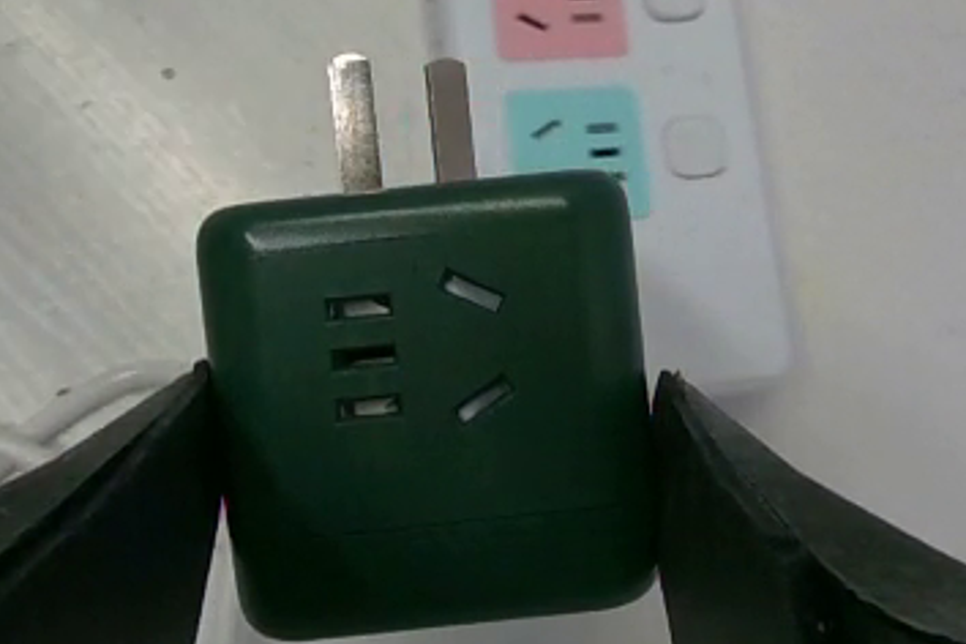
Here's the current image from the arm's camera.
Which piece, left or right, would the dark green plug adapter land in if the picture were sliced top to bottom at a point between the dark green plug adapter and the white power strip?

Left

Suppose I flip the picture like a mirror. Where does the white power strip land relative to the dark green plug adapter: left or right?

Left

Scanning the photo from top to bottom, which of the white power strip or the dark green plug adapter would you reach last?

The dark green plug adapter

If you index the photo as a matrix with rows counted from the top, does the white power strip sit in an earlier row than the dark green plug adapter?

Yes

